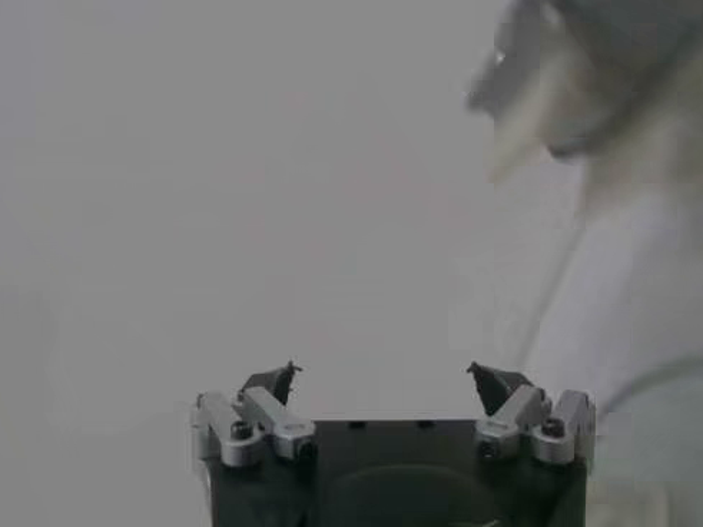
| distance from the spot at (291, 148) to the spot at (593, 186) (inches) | 15 |
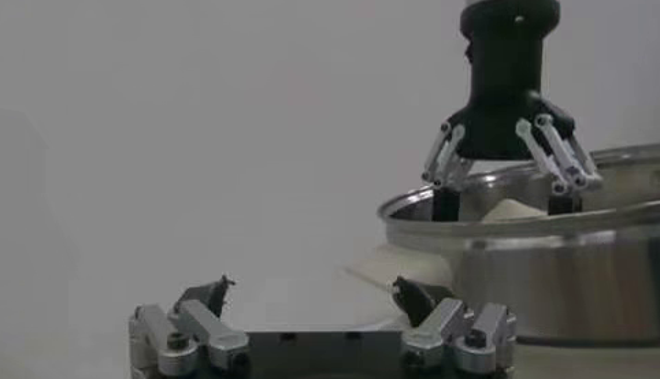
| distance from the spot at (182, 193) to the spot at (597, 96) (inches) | 28 |
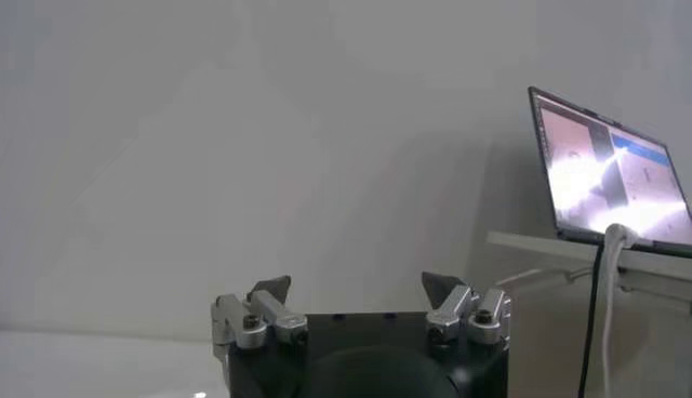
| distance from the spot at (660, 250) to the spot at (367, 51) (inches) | 18 |
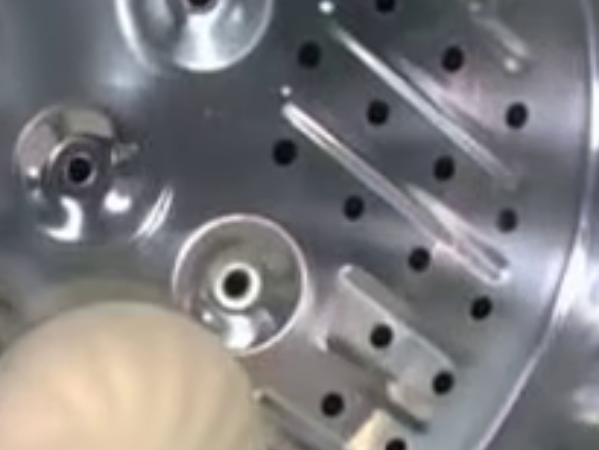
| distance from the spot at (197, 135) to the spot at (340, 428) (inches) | 4 |
